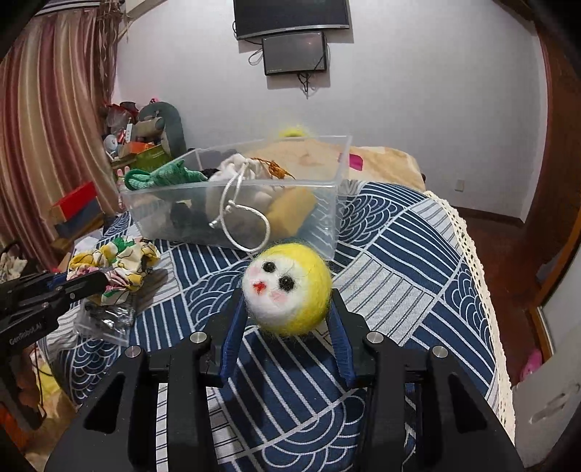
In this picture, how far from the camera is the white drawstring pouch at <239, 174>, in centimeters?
16.7 centimeters

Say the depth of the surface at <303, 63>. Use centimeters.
104.5 centimeters

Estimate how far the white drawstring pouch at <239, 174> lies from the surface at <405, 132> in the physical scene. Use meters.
1.497 meters

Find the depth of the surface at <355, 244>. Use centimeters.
18.7 centimeters

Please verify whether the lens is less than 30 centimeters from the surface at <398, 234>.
yep

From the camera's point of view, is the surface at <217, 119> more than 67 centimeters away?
yep

